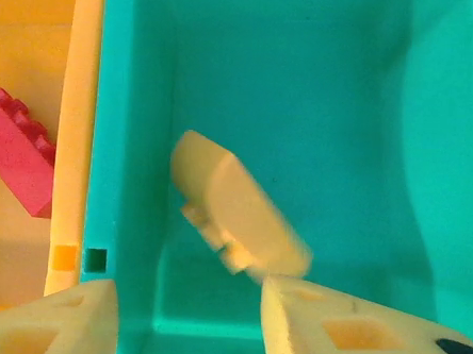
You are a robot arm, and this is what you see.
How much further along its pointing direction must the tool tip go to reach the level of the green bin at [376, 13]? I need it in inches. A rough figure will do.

5 inches.

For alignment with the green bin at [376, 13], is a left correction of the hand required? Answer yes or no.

No.

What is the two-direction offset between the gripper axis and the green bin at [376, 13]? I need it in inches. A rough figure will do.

3 inches to the right, 2 inches up.

